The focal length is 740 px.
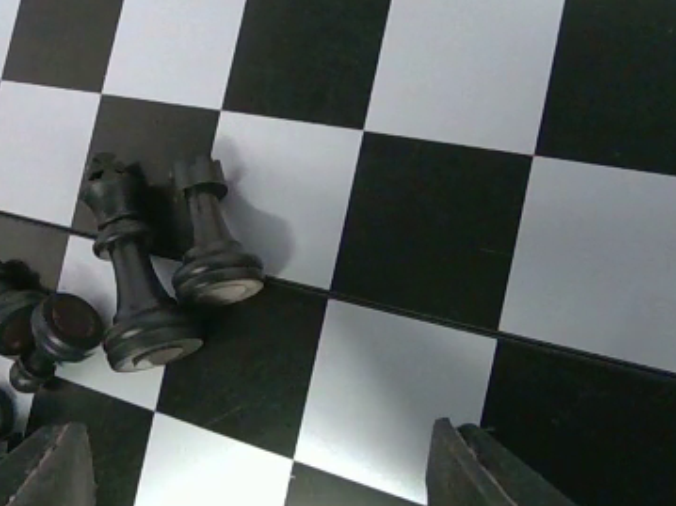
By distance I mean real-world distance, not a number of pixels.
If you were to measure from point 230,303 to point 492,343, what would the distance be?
0.168 ft

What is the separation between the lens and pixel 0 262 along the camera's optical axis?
0.163m

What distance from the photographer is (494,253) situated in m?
0.135

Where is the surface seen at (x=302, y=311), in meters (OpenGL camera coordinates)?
(-0.007, -0.011, -0.145)

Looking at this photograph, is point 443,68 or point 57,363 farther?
point 57,363

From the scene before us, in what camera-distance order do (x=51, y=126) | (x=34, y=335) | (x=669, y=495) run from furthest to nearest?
(x=51, y=126)
(x=34, y=335)
(x=669, y=495)

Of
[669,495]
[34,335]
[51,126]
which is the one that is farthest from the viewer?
[51,126]

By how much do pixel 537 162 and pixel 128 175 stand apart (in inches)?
3.20

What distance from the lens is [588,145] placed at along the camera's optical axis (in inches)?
5.21

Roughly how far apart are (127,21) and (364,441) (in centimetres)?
10.5

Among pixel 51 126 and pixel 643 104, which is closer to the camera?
pixel 643 104

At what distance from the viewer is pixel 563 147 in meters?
0.133

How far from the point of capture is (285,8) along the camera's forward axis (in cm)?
15.0

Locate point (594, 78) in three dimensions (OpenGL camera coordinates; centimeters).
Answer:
(4.4, 3.1, -13.3)

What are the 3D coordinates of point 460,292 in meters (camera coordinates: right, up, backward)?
(0.022, -0.007, -0.137)

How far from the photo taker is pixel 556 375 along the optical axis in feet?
0.431

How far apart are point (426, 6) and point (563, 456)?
8.5 centimetres

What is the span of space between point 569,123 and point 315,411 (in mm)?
70

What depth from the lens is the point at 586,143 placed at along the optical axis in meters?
0.132

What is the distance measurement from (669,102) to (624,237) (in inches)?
0.95

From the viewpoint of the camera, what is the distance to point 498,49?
0.137m

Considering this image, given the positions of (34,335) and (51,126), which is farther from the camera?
(51,126)

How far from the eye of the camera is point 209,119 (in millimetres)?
154
